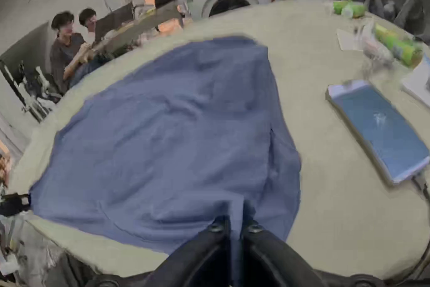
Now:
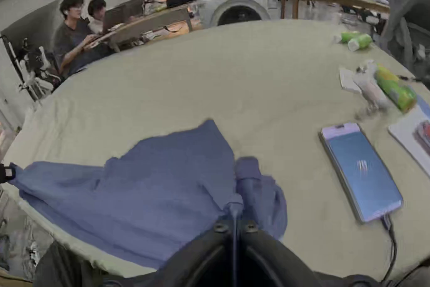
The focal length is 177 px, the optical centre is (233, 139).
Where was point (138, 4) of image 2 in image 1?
[127, 11]
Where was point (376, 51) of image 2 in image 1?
[373, 17]
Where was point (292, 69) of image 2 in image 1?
[287, 40]
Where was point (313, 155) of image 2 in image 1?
[322, 117]
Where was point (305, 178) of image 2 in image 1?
[317, 142]
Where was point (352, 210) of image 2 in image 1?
[377, 172]
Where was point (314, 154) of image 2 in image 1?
[323, 115]
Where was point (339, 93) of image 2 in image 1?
[340, 55]
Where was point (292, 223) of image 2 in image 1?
[308, 194]
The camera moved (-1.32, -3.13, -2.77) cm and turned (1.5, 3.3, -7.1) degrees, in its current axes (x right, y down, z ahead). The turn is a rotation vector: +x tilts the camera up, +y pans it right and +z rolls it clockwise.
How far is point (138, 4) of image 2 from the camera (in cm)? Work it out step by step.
Match in image 1: (127, 11)
Lens distortion: too large to triangulate
Estimated depth ≈ 115.0 cm
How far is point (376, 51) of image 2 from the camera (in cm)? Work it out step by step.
Match in image 1: (373, 17)
Lens distortion: too large to triangulate
Estimated depth ≈ 47.1 cm
